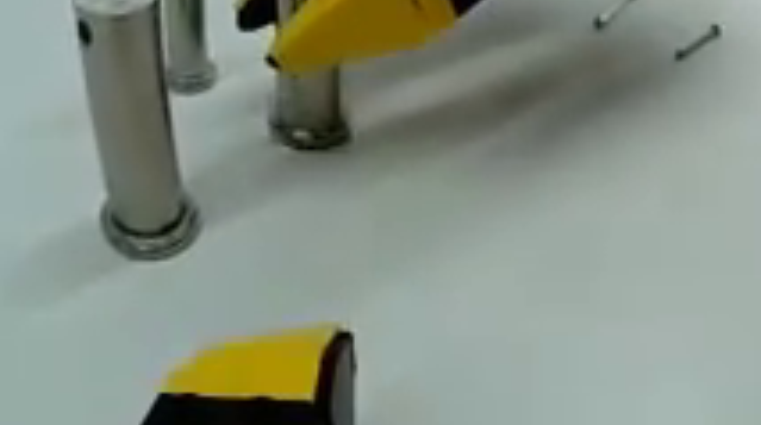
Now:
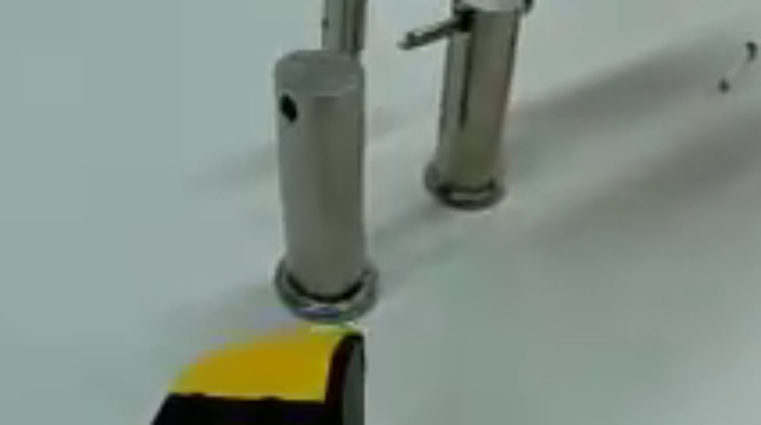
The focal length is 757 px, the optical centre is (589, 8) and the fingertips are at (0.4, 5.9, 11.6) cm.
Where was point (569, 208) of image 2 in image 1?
[427, 151]
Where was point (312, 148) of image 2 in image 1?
[116, 75]
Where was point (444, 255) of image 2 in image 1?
[288, 196]
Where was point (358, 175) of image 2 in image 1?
[162, 102]
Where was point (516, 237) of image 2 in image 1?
[369, 180]
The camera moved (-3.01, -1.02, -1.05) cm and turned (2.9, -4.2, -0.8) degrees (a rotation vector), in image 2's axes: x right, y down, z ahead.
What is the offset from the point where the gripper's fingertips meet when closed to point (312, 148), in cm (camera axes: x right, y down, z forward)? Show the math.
Match in image 1: (116, 75)
Lens distortion: too large to triangulate
Depth ~ 15.0 cm
Right of the camera ~ -5.8 cm
Down from the camera ~ 3.0 cm
From the fingertips = (right, down, depth) - fingertips = (-5.8, 3.0, 15.0) - (0.4, 5.9, 11.6) = (-6.2, -2.9, 3.4) cm
Would the fingertips close on that exact spot? no
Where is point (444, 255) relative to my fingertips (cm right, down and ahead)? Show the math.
Match in image 1: (288, 196)
Lens distortion: too large to triangulate
Depth ~ 19.9 cm
Right of the camera ~ -4.0 cm
Down from the camera ~ 6.9 cm
From the fingertips = (right, down, depth) - fingertips = (-4.0, 6.9, 19.9) - (0.4, 5.9, 11.6) = (-4.4, 1.0, 8.3) cm
Would the fingertips close on that exact spot? no
